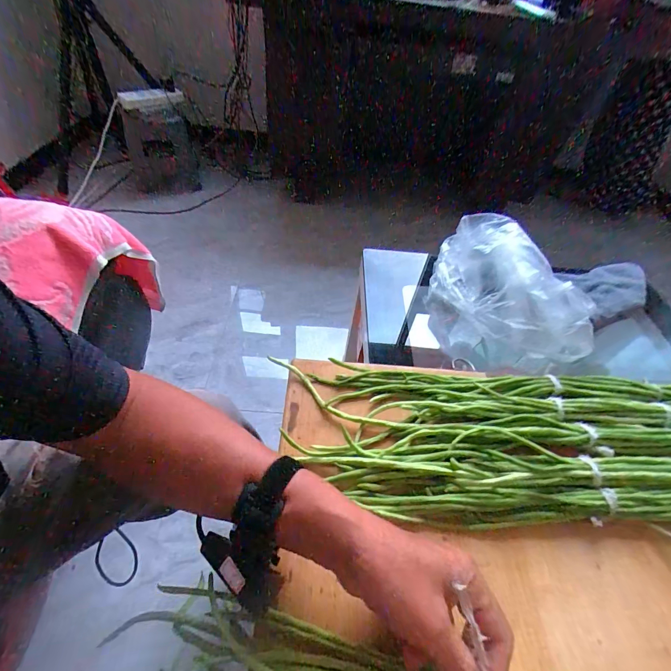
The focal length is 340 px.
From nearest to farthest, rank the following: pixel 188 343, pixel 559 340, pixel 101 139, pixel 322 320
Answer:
pixel 559 340, pixel 188 343, pixel 322 320, pixel 101 139

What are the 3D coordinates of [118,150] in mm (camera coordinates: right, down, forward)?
(-834, -710, 1300)

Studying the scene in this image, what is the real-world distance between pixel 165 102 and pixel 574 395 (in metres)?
1.425

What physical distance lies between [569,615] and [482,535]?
3.55 inches

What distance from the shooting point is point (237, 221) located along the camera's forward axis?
1.377 m

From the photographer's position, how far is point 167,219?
1398 mm

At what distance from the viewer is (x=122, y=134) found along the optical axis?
4.192ft

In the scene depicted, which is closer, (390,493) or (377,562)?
(377,562)

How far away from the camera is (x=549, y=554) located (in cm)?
33.8

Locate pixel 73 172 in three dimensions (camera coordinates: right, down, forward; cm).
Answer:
(-100.7, -62.8, 130.2)

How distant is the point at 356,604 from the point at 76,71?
177.4 centimetres

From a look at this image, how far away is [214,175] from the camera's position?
55.13 inches

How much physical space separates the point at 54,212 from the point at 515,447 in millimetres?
754

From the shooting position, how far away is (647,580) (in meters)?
0.330

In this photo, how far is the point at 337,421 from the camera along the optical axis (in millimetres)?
408

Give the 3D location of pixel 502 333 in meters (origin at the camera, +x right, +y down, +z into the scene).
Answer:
(0.261, -0.004, 0.531)

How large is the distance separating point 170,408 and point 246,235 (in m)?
1.187

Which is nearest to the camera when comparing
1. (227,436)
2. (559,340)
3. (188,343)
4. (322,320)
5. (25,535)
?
(227,436)

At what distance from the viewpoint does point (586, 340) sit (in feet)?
1.595

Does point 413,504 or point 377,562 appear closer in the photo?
point 377,562

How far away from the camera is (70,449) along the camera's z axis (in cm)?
27.9

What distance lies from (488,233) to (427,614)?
500 mm

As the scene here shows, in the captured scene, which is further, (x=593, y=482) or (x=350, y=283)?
(x=350, y=283)
